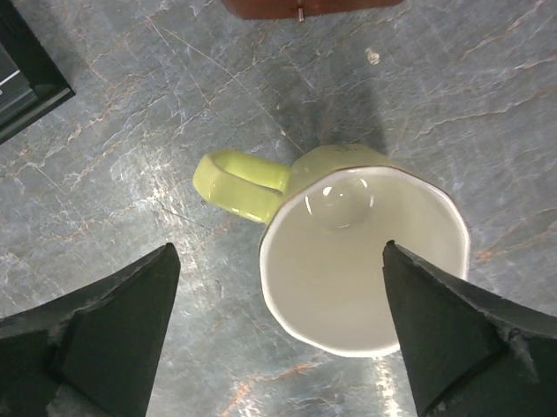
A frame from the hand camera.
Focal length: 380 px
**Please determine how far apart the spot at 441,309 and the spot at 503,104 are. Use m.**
About 0.202 m

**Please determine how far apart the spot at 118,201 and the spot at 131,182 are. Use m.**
About 0.018 m

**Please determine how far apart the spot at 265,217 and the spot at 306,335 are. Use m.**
About 0.053 m

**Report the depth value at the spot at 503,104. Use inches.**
About 9.3 in

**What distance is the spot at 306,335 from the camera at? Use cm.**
About 16.0 cm

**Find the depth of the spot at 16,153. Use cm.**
About 25.7 cm

